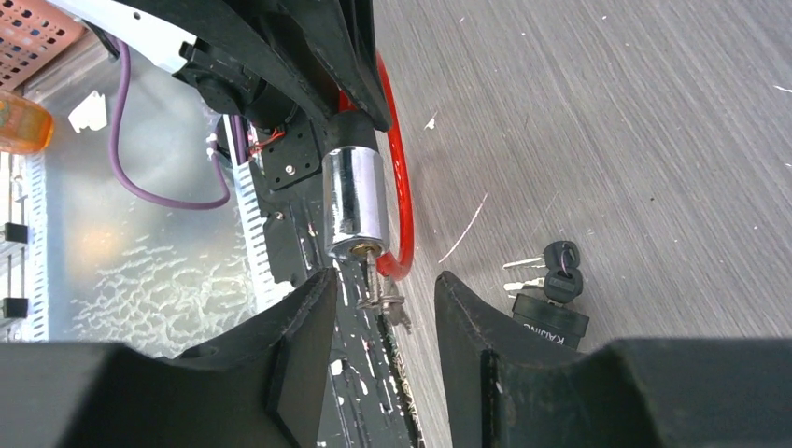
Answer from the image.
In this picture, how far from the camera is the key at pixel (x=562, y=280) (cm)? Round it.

32

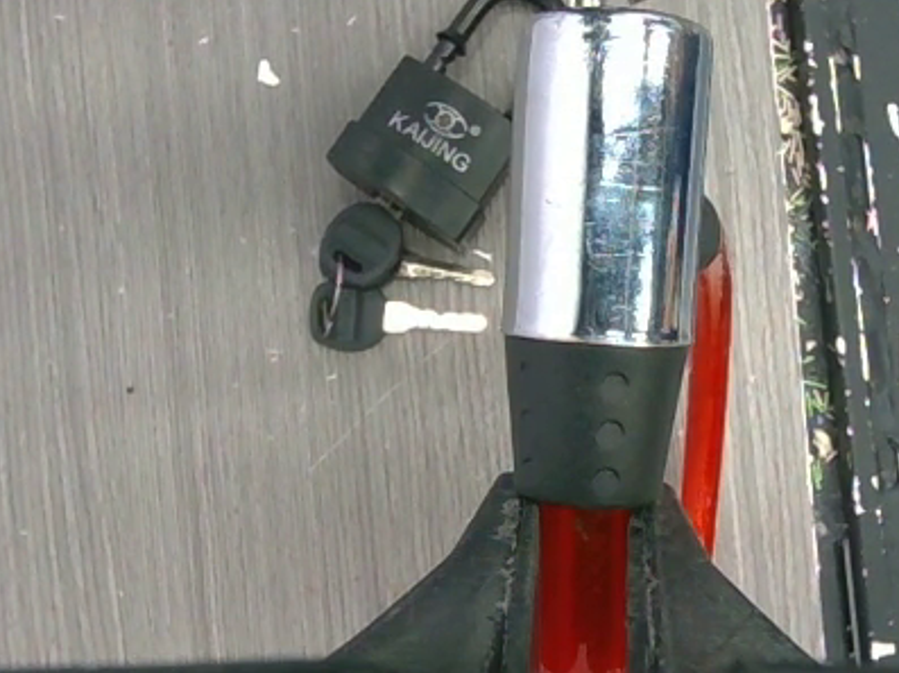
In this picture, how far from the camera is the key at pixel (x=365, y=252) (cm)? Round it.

34

